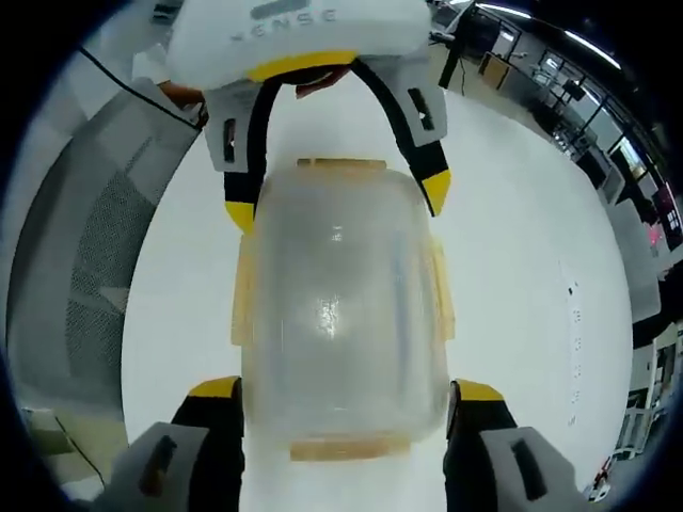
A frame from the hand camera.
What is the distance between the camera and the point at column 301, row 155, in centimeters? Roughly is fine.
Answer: 24 cm
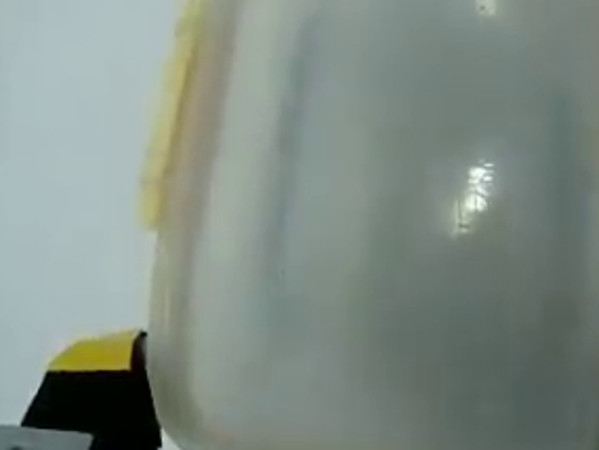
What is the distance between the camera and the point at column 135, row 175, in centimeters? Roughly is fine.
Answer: 20 cm
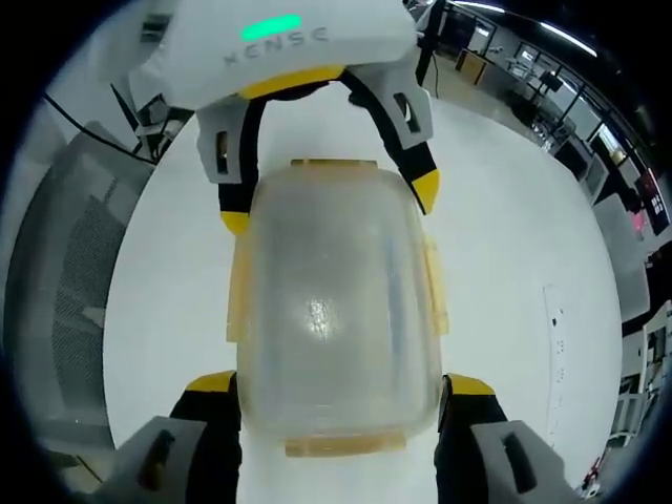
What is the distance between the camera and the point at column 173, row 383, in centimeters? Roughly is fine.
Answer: 14 cm
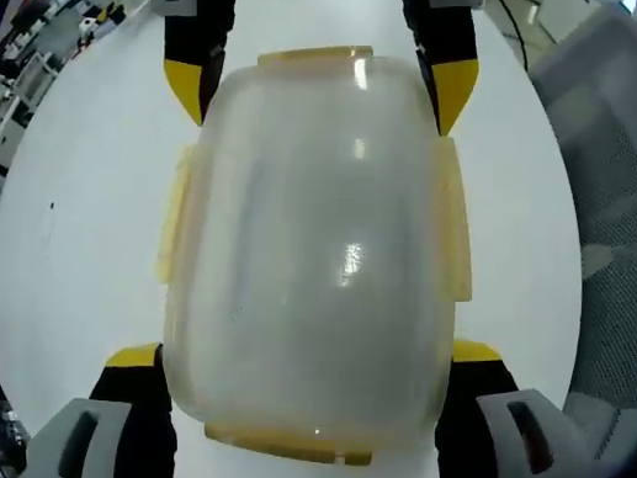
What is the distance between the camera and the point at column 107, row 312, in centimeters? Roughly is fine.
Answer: 17 cm
